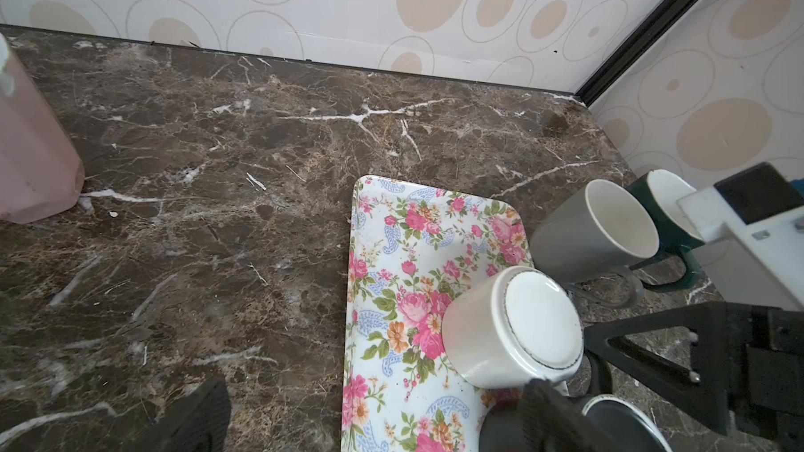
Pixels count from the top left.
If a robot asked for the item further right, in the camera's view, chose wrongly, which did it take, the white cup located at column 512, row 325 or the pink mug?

the pink mug

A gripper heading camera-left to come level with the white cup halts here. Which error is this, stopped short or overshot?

overshot

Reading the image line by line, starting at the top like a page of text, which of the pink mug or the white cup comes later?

the white cup

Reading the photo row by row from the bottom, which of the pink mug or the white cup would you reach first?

the white cup

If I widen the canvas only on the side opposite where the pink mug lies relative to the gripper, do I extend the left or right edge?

right

